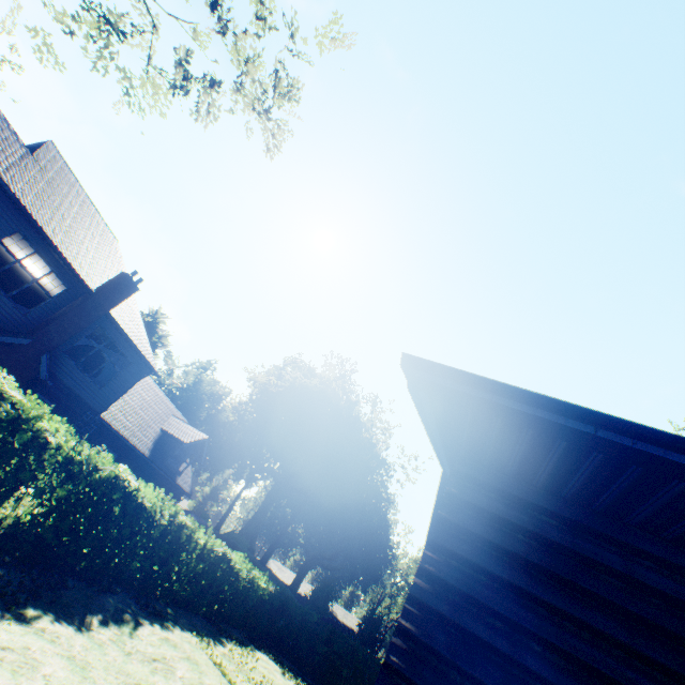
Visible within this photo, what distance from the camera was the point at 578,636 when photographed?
2525 mm

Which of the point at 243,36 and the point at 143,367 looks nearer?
the point at 243,36

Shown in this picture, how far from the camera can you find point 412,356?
2912 mm

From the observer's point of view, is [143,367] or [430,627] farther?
[143,367]

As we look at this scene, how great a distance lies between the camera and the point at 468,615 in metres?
2.69

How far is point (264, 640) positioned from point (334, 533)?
40690 mm

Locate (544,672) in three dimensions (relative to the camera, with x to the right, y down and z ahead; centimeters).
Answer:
(143, 233, 242)

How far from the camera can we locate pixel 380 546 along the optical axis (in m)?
57.2

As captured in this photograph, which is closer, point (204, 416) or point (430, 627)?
point (430, 627)

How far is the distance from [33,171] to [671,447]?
69.8 feet

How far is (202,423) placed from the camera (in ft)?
219

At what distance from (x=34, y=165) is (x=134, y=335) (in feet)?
27.8

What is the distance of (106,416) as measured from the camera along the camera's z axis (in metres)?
18.3

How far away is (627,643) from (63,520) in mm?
10524

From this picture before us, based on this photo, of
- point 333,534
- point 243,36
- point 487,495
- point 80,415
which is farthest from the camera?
point 333,534

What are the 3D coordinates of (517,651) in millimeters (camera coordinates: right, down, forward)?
(1285, 2268, 2516)

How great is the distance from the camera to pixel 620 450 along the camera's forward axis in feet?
7.55

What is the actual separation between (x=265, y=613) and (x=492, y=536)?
21.6 m

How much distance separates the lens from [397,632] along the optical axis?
2688mm

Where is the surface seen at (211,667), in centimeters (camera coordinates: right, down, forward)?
(-353, 875, 923)

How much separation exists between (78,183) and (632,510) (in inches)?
989

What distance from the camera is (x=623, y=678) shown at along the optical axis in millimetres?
2350

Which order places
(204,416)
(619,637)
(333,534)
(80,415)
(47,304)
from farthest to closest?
(204,416) > (333,534) > (80,415) > (47,304) > (619,637)
